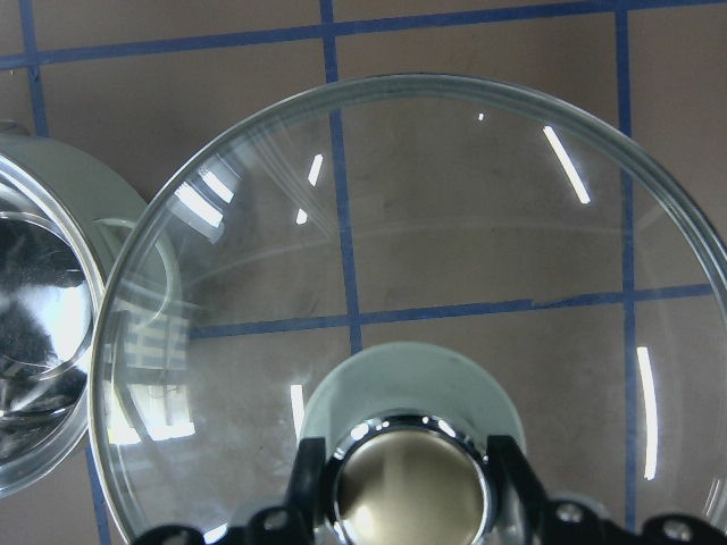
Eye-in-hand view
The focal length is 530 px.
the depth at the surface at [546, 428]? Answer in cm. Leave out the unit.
45.9
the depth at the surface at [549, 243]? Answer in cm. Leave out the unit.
43.8
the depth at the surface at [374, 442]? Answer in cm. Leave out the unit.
13.4
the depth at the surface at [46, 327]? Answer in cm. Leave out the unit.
40.8
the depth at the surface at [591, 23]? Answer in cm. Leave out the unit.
42.0
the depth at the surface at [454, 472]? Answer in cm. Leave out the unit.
13.1
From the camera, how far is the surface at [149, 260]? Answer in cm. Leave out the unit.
20.5
